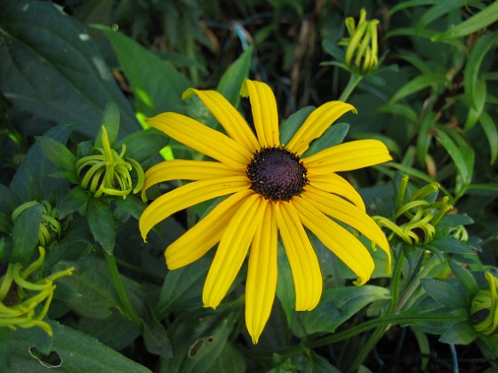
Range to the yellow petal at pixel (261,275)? 8.6 inches
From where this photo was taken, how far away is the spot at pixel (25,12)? 12.4 inches
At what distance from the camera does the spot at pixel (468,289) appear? 9.1 inches
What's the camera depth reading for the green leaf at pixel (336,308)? 10.4 inches
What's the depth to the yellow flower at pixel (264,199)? 9.3 inches
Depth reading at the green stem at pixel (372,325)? 9.9 inches
